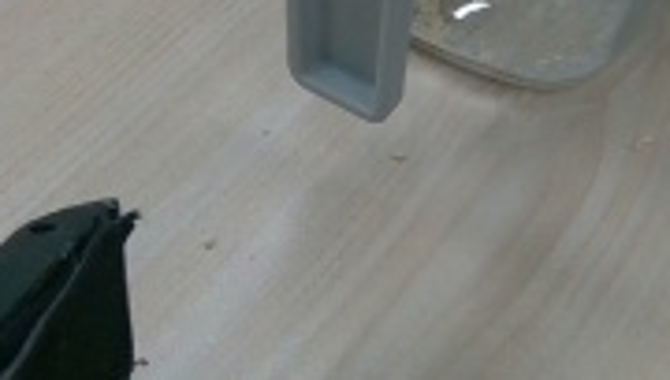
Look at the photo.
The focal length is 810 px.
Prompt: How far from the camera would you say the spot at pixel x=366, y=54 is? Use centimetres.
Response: 13.7

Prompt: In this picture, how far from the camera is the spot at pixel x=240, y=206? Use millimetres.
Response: 167

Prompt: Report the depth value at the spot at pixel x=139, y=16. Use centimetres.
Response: 19.7

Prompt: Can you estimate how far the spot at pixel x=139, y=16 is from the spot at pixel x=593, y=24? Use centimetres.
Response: 10.6

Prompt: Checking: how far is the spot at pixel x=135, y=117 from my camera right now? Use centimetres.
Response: 18.0

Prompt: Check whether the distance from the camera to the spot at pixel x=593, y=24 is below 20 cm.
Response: Yes

